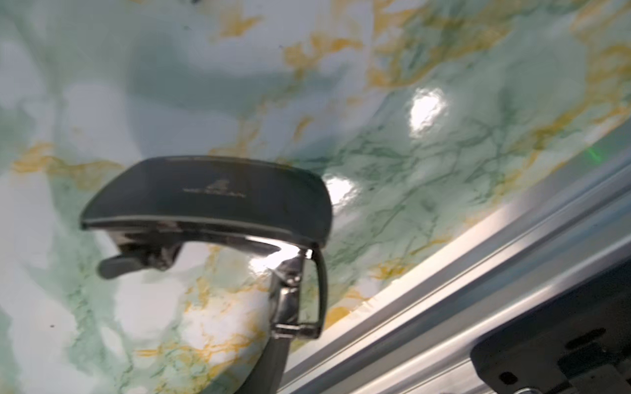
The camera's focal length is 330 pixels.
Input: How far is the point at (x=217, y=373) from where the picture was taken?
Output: Estimated at 0.163 meters.
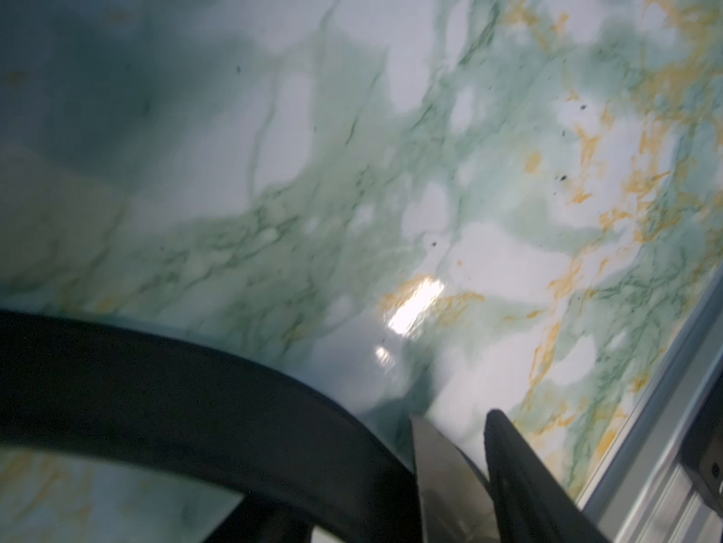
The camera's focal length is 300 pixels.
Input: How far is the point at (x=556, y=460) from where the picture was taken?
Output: Estimated at 0.130 meters.
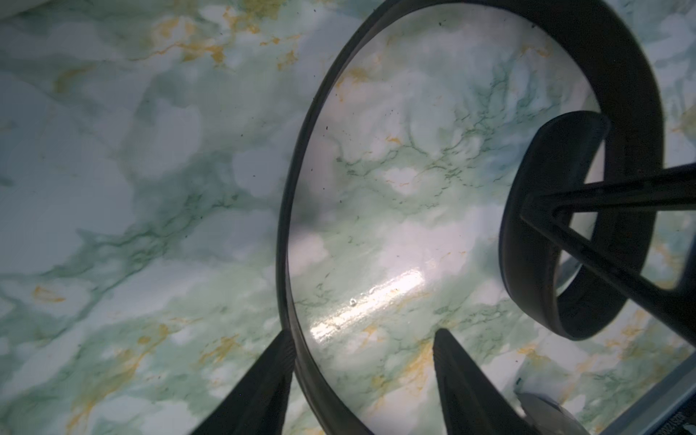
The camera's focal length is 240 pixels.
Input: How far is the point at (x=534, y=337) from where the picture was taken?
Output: Estimated at 0.208 meters.
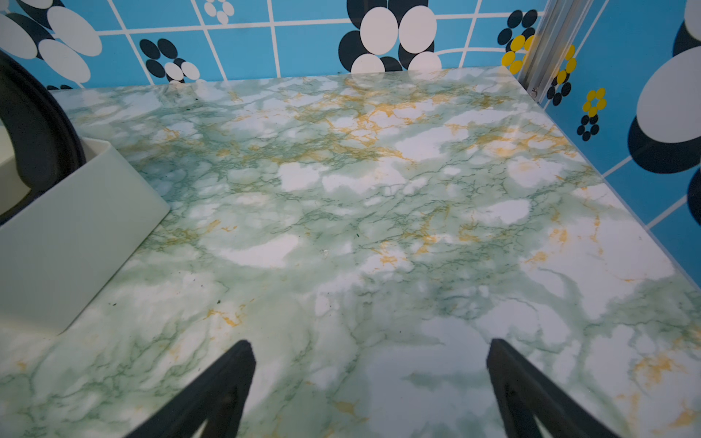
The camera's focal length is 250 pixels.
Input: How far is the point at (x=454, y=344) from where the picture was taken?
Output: Estimated at 0.162 meters.
